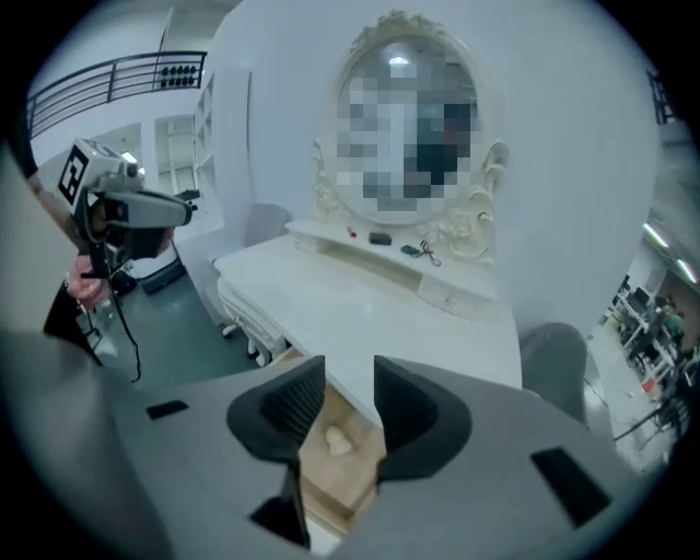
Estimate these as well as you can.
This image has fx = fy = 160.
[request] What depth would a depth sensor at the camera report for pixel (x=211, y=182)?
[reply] 110.7 centimeters
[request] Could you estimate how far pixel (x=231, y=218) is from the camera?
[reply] 99.7 centimeters
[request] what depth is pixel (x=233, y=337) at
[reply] 109.0 centimeters
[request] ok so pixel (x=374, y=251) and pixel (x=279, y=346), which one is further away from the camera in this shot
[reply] pixel (x=374, y=251)
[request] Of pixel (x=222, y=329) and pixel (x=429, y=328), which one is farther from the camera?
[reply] pixel (x=222, y=329)
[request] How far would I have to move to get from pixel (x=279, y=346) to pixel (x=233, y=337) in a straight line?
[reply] 109.0 centimeters
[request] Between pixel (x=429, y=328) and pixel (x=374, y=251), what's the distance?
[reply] 25.2 centimeters
